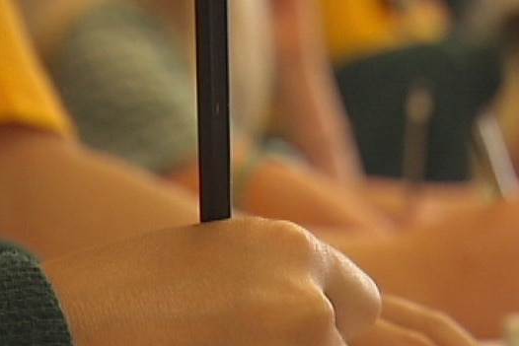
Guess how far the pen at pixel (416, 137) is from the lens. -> ~134 cm
